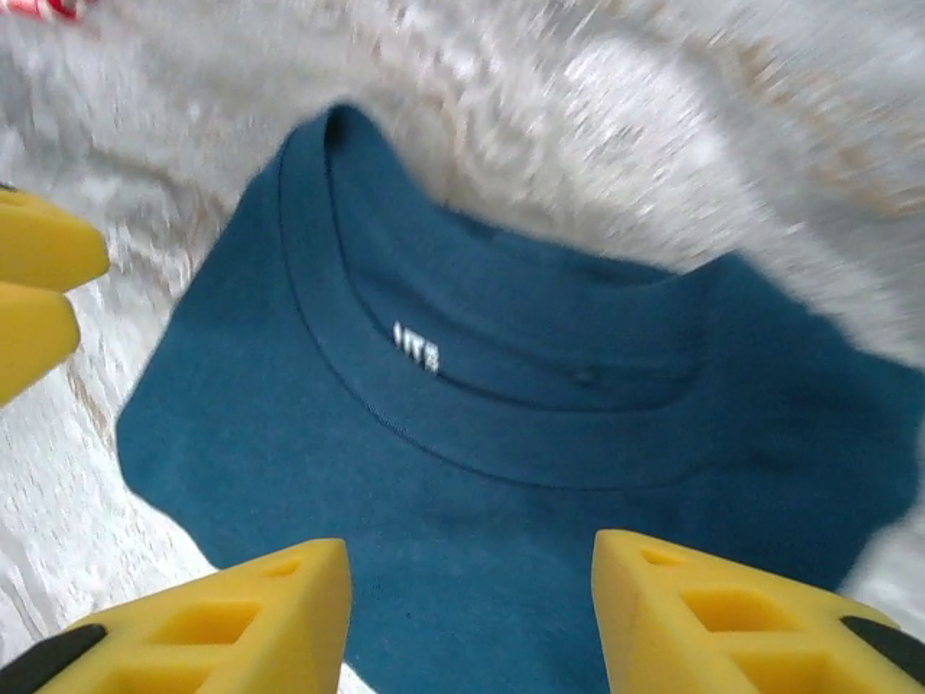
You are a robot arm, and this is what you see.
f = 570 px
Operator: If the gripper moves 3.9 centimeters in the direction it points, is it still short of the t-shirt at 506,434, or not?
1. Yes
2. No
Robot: 1. Yes
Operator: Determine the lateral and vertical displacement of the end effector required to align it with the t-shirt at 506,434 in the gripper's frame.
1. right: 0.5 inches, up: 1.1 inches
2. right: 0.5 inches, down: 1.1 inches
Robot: 2. right: 0.5 inches, down: 1.1 inches
